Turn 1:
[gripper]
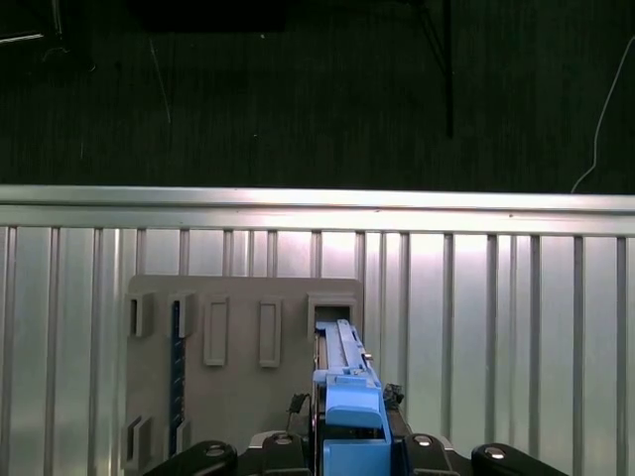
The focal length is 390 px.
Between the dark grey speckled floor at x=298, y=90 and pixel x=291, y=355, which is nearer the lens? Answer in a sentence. In this photo, of pixel x=291, y=355 and the dark grey speckled floor at x=298, y=90, the one closer to the camera is pixel x=291, y=355.
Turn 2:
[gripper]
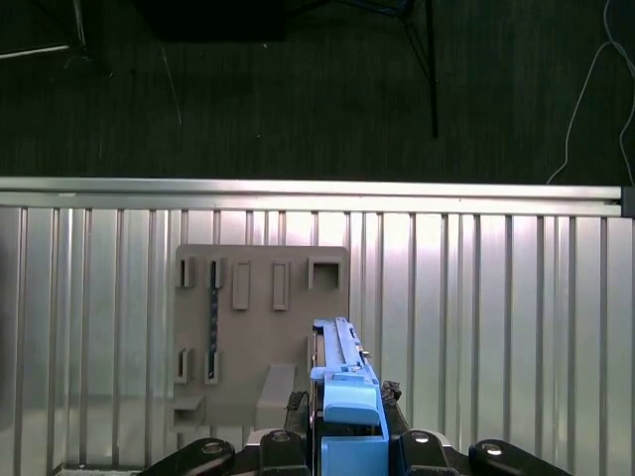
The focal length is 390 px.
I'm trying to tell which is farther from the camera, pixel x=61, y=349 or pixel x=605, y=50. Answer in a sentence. Comparing pixel x=61, y=349 with pixel x=605, y=50, the object at greater depth is pixel x=605, y=50.
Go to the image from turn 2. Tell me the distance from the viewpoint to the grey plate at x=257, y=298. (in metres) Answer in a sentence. In camera coordinates, the grey plate at x=257, y=298 has a depth of 0.462 m.
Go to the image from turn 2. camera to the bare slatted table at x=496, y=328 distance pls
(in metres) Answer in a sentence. The distance between the lens and the bare slatted table at x=496, y=328 is 0.476 m.
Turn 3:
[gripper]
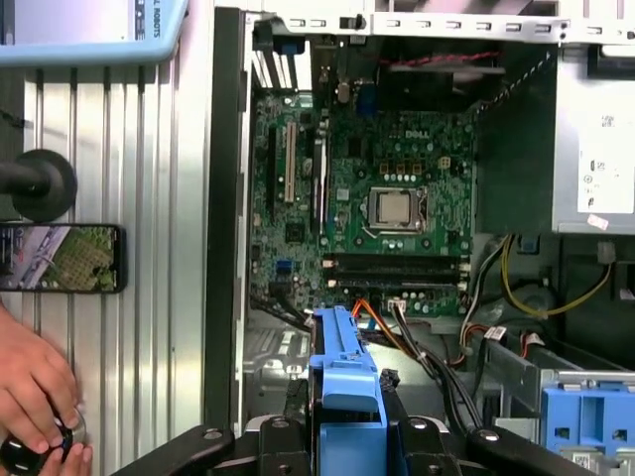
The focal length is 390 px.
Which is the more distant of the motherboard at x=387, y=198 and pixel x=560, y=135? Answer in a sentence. Of the motherboard at x=387, y=198 and pixel x=560, y=135, the one sitting further away is the motherboard at x=387, y=198.
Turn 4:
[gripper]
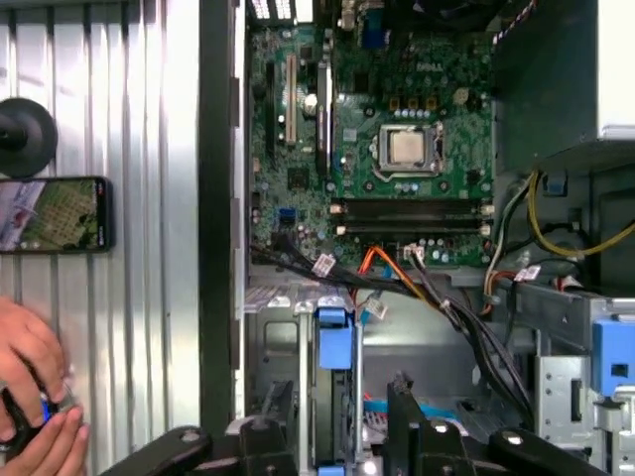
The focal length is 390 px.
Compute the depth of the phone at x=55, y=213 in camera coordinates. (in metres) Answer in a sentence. In this image, the depth of the phone at x=55, y=213 is roughly 0.403 m.
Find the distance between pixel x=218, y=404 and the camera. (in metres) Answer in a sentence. From the lens, pixel x=218, y=404 is about 0.241 m away.
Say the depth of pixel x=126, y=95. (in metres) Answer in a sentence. The distance between the lens and pixel x=126, y=95 is 0.413 m.
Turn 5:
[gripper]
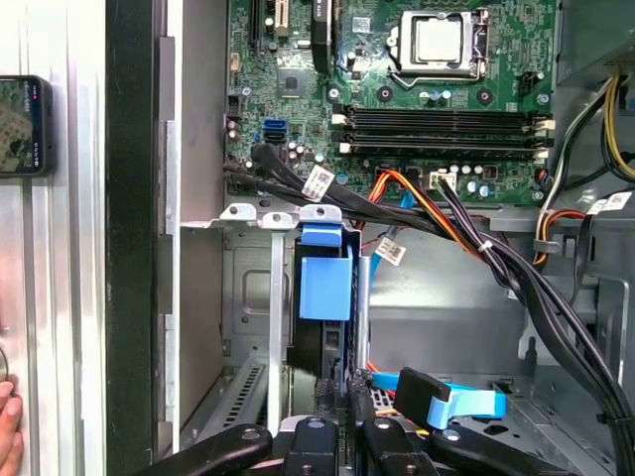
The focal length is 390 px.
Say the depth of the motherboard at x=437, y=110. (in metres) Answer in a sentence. From the viewpoint of this photo, the motherboard at x=437, y=110 is 0.289 m away.
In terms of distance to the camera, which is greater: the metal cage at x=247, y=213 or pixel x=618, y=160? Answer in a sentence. Between the metal cage at x=247, y=213 and pixel x=618, y=160, the more distant from the lens is pixel x=618, y=160.
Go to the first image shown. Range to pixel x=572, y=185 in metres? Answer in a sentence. Along the camera's viewing axis, pixel x=572, y=185 is 1.119 m out.
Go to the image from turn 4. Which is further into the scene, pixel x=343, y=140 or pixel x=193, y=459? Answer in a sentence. Between pixel x=343, y=140 and pixel x=193, y=459, the greater distance from the camera belongs to pixel x=343, y=140.
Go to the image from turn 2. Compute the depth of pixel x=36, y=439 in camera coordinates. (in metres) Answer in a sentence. Pixel x=36, y=439 has a depth from the camera of 0.469 m.
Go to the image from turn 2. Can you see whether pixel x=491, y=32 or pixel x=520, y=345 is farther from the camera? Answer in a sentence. Looking at pixel x=491, y=32 and pixel x=520, y=345, the one further back is pixel x=491, y=32.
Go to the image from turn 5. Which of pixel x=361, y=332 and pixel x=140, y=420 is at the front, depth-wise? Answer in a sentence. Out of pixel x=361, y=332 and pixel x=140, y=420, closest to the camera is pixel x=140, y=420.
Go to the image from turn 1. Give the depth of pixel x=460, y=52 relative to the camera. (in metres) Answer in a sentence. In camera coordinates, pixel x=460, y=52 has a depth of 1.124 m.
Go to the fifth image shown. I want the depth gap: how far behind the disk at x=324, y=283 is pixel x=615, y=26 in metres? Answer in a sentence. The distance from the camera to pixel x=615, y=26 minus the distance to the disk at x=324, y=283 comes out to 0.078 m.
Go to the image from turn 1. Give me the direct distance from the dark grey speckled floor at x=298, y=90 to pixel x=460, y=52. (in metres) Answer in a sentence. The estimated distance from pixel x=460, y=52 to the dark grey speckled floor at x=298, y=90 is 0.477 m.
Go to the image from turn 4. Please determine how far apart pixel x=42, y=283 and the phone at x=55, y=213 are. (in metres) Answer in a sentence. The distance separating pixel x=42, y=283 and the phone at x=55, y=213 is roughly 0.078 m.
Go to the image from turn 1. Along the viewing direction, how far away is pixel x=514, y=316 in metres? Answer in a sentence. The depth at pixel x=514, y=316 is 0.351 m.
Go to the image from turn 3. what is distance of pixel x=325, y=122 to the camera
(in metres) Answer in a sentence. Pixel x=325, y=122 lies at roughly 0.367 m from the camera.
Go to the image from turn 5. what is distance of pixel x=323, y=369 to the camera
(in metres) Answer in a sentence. The distance from the camera to pixel x=323, y=369 is 0.170 m.
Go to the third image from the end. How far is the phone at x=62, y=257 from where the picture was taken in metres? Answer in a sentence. The distance from the camera to the phone at x=62, y=257 is 0.442 m.
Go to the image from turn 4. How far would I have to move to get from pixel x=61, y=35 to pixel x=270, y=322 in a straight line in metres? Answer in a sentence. The 3D distance between pixel x=61, y=35 and pixel x=270, y=322 comes to 0.377 m.
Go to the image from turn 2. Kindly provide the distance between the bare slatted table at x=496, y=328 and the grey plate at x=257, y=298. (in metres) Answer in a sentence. The Euclidean distance from the bare slatted table at x=496, y=328 to the grey plate at x=257, y=298 measures 0.291 m.
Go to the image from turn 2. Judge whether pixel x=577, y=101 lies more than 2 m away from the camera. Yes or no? No.
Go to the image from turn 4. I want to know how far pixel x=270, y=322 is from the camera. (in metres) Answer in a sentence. The range from the camera to pixel x=270, y=322 is 0.412 m.
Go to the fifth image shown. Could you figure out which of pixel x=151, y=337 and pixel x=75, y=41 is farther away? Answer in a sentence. Measured from the camera, the farther of pixel x=151, y=337 and pixel x=75, y=41 is pixel x=75, y=41.
